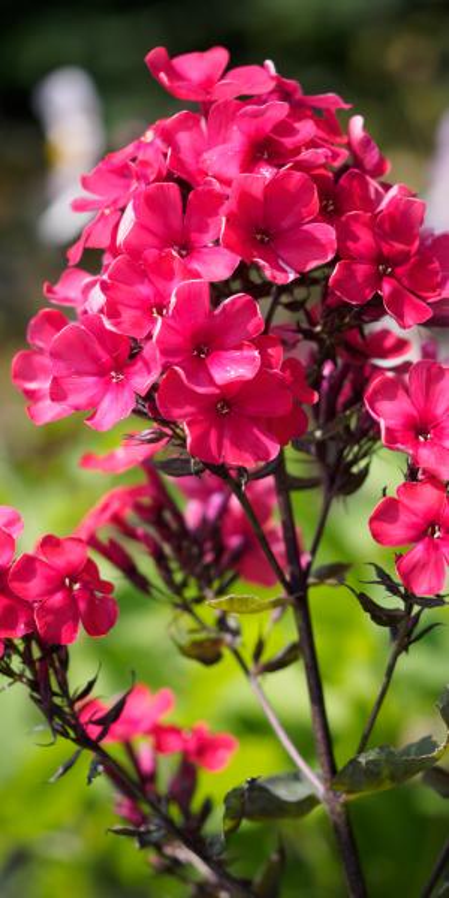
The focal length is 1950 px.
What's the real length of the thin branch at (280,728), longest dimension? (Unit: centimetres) 4.3
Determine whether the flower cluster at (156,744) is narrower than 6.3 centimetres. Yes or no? Yes
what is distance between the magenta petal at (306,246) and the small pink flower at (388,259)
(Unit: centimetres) 2.0
